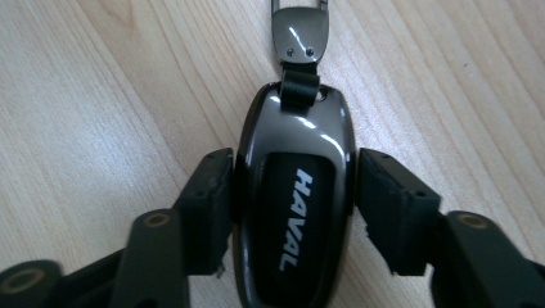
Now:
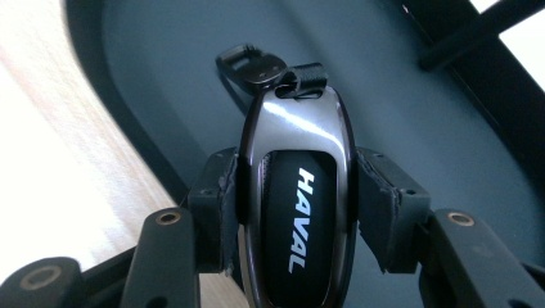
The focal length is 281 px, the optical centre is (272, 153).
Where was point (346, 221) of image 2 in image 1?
on the gripper
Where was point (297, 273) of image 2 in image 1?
moved
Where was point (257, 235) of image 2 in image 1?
moved
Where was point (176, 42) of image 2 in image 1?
out of view
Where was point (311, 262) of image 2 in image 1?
moved
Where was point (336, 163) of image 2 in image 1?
moved
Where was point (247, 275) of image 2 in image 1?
on the gripper
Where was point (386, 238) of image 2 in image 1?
on the gripper
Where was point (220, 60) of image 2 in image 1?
out of view
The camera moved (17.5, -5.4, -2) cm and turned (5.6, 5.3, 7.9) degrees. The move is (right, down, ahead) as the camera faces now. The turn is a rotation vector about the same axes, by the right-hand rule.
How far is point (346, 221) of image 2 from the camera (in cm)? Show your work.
Same point in image 1: it moves with the camera, so can't triangulate
Estimated depth ≈ 8.8 cm
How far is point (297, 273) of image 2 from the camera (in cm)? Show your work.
Same point in image 1: it moved, so can't triangulate
Estimated depth ≈ 8.8 cm
